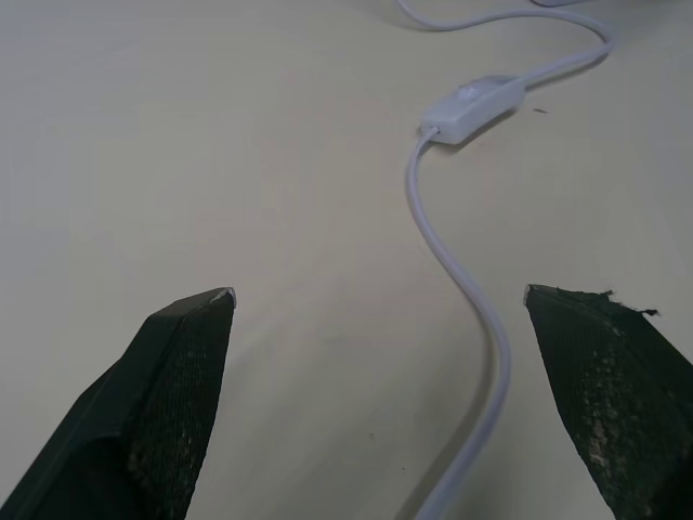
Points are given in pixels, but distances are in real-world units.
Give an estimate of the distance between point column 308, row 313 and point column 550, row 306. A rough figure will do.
Measured point to point, point column 308, row 313 and point column 550, row 306 are 94 millimeters apart.
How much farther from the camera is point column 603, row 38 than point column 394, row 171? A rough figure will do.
Measured from the camera, point column 603, row 38 sits behind point column 394, row 171 by 69 millimeters.
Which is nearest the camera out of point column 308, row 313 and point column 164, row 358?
Out of point column 308, row 313 and point column 164, row 358, closest to the camera is point column 164, row 358.
